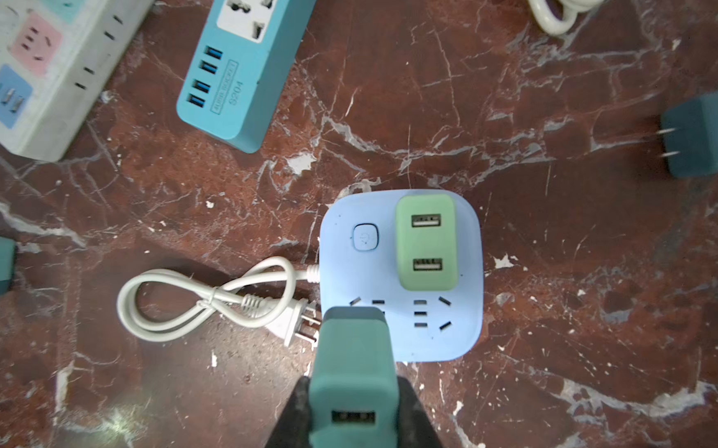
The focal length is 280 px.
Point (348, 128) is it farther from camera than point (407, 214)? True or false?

true

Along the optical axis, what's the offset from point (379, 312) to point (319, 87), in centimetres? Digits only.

8.8

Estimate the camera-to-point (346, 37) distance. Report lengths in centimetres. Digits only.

20.6

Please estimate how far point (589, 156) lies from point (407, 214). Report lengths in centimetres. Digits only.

15.1

